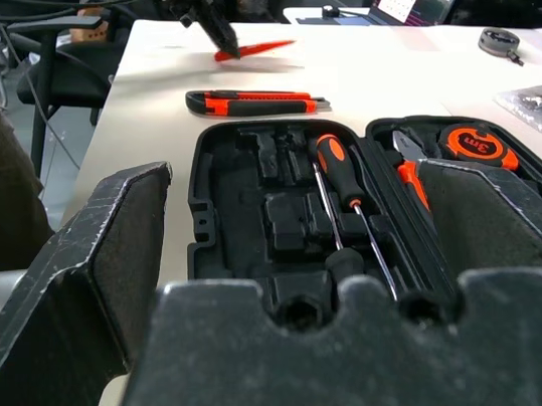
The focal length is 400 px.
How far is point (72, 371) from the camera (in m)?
0.058
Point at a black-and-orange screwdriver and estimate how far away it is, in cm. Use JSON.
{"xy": [336, 164], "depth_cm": 31.3}
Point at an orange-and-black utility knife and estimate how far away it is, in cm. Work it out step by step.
Pixel: (213, 104)
Opposite edges: (186, 103), (328, 103)
Size in the image = 328 − 186 = 142 px
Real size ≈ 15.2 cm
Depth = focal length × real size / size in the image = 400 × 15.2 / 142 = 42.8 cm
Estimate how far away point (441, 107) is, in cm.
46.2
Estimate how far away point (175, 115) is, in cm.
40.6
